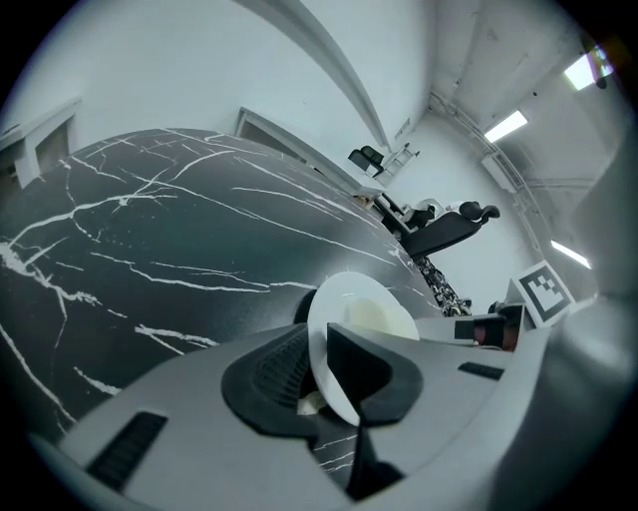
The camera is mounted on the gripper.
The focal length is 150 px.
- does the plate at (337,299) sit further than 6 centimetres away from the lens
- yes
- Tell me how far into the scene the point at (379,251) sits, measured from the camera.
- 30.2 centimetres, roughly.
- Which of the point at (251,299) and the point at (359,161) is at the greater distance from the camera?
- The point at (359,161) is further.
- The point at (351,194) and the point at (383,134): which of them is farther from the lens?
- My answer is the point at (383,134).
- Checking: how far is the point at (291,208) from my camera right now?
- Depth: 22.5 centimetres.
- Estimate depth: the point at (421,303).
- 26.1 centimetres.
